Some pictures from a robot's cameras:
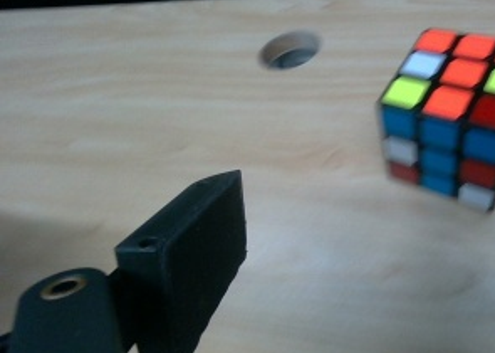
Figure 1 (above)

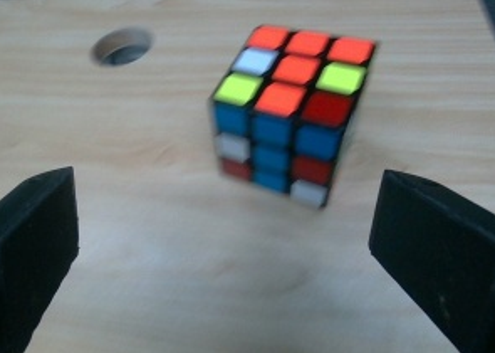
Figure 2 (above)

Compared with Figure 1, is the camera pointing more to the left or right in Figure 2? Right
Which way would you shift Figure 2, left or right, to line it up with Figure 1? Right
